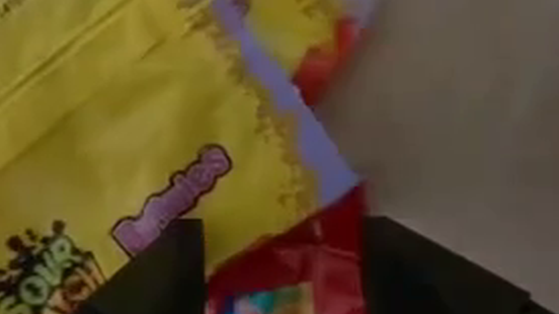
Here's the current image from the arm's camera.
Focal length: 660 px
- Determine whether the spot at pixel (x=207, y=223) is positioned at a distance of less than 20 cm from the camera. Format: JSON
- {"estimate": true}
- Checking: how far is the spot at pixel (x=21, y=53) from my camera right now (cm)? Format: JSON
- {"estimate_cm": 10.1}
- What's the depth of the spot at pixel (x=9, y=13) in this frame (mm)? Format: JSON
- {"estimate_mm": 100}
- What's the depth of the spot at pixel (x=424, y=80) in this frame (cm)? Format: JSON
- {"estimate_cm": 11.2}
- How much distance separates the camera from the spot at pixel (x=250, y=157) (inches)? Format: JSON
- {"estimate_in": 4.1}
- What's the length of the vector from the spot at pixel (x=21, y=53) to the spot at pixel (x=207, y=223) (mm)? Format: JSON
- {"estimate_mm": 41}
